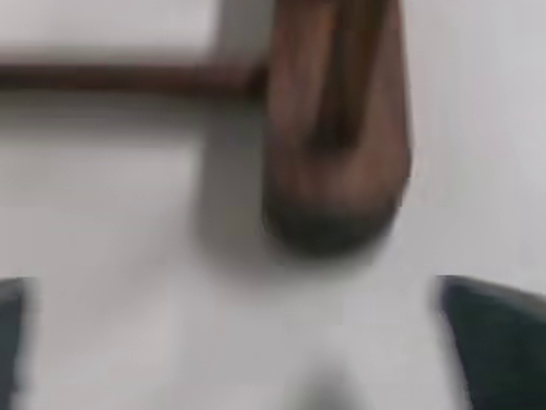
**Which has the larger depth value, point (338, 265) or point (517, 383)? Tell me briefly.**
I think point (338, 265).

**I'd like the distance from the camera to point (284, 152). (in centimeters) No need to be exact. Tell me briefly.**
Around 13 centimeters.

**Depth of point (320, 381) from the viewer (centimeters)? No need to be exact. Tell me briefly.**
Point (320, 381) sits about 11 centimeters away.

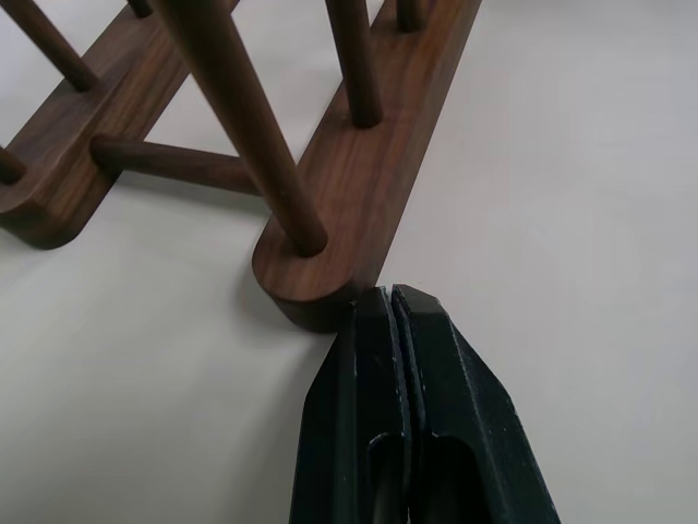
**Which has the larger depth value, point (570, 294) or point (51, 128)? Tell me briefly.**
I think point (51, 128).

**I'd like the distance from the camera to point (594, 440). (in centimeters) No need to be exact. Tell me briefly.**
Around 8 centimeters.

**Depth of point (365, 359) from the viewer (centimeters)? No need to be exact. Tell me briefly.**
Point (365, 359) sits about 7 centimeters away.

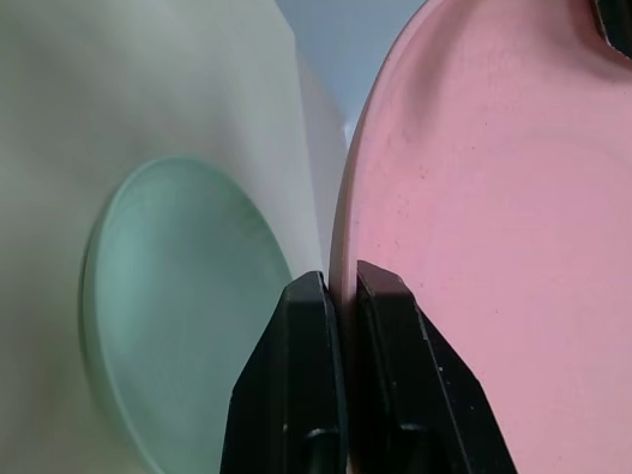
**Which has the larger depth value, point (555, 234) or point (404, 390)? Tell me briefly.**
I think point (555, 234).

**I'd like the distance from the camera to point (23, 161). (in centimeters) No need to be exact. Tell me briefly.**
Around 19 centimeters.

**Depth of point (161, 309) from the viewer (centimeters)? No need to be exact. Tell me briefly.**
Point (161, 309) sits about 24 centimeters away.

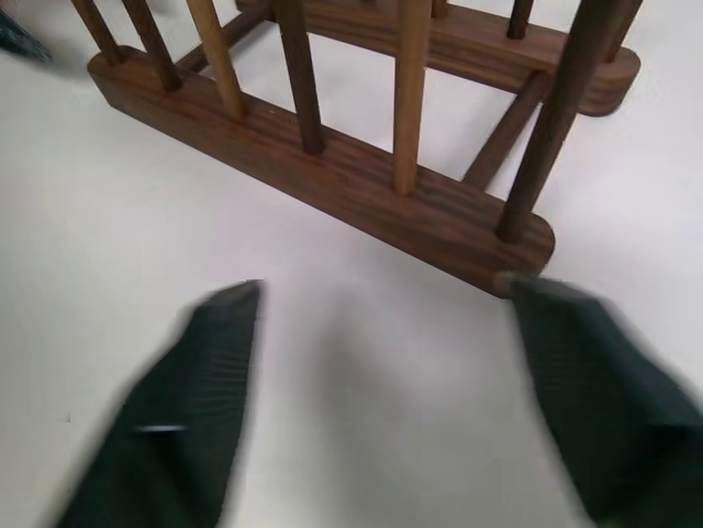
**Which has the larger depth value, point (628, 351) or point (455, 283)? Tell me briefly.**
I think point (455, 283).

**I'd like the distance from the camera to point (591, 124). (in centimeters) No need to be exact. Tell me briefly.**
Around 18 centimeters.

**Depth of point (513, 136) from the viewer (centimeters)? No need to be exact. Tell me briefly.**
Point (513, 136) sits about 17 centimeters away.

